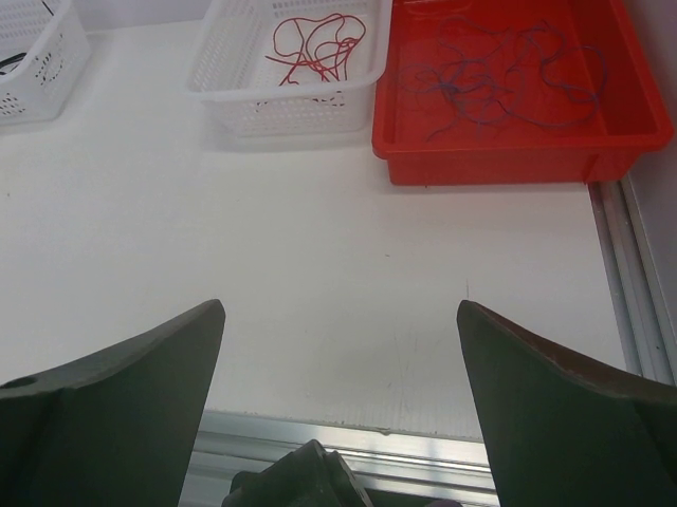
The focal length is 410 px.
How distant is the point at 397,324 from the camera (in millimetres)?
422

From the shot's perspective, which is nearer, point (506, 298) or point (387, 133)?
point (506, 298)

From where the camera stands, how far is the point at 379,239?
1.561 feet

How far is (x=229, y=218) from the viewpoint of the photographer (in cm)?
52.8

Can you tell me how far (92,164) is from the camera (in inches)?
24.71

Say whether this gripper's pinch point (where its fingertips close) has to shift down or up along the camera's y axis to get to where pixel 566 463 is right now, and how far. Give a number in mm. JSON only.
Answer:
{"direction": "down", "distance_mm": 21}

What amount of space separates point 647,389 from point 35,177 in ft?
2.581

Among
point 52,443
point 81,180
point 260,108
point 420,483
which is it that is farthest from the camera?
point 81,180

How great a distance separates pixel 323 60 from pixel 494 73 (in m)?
0.260

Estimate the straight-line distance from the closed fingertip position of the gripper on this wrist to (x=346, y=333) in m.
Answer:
0.283

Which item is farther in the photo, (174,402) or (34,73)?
(34,73)

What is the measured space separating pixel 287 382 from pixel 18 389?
35.8cm

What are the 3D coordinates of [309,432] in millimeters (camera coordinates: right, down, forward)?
(-29, 163, 387)

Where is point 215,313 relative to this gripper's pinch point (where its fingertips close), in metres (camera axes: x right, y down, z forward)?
(-0.041, 0.001, -0.009)

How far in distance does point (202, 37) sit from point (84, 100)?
299 millimetres

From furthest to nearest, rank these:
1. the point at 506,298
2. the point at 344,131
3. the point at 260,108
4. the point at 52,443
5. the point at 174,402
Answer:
the point at 344,131 > the point at 260,108 > the point at 506,298 > the point at 174,402 > the point at 52,443

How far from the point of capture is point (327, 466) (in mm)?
243

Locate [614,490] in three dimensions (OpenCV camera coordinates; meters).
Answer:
(0.045, 0.038, 0.067)

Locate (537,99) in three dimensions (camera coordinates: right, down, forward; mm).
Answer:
(261, -211, 540)

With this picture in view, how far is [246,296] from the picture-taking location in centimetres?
46.7

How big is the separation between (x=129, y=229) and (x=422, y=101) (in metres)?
0.437

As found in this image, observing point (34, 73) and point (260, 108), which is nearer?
point (260, 108)

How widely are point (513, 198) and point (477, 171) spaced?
5.3 cm

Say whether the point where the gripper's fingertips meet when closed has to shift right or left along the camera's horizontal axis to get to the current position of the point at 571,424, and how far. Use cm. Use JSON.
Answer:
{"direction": "right", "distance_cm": 4.4}

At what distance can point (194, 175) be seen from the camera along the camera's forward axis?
578mm

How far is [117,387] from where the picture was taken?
8.1 cm

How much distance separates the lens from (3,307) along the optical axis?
51.6 centimetres
